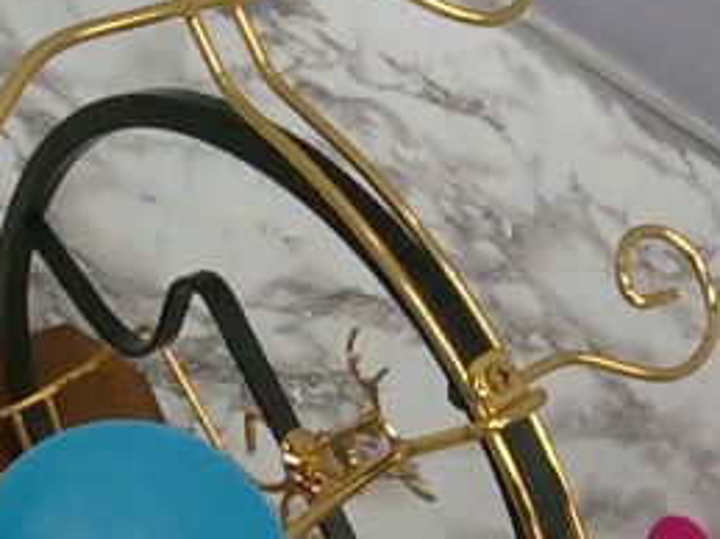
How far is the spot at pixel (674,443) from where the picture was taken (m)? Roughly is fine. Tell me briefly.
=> Looks like 0.74 metres.
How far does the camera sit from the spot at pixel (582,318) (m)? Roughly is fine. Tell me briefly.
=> Depth: 0.72 metres.
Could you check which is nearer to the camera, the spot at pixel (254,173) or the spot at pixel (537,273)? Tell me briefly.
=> Going with the spot at pixel (254,173).
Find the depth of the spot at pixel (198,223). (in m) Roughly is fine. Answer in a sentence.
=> It's about 0.58 metres away.
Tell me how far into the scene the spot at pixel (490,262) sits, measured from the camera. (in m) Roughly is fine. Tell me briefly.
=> 0.69 metres from the camera.
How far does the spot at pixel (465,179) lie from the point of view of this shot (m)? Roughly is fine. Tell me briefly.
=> Somewhere near 0.70 metres.
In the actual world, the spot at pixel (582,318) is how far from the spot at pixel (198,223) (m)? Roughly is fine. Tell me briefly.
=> approx 0.28 metres
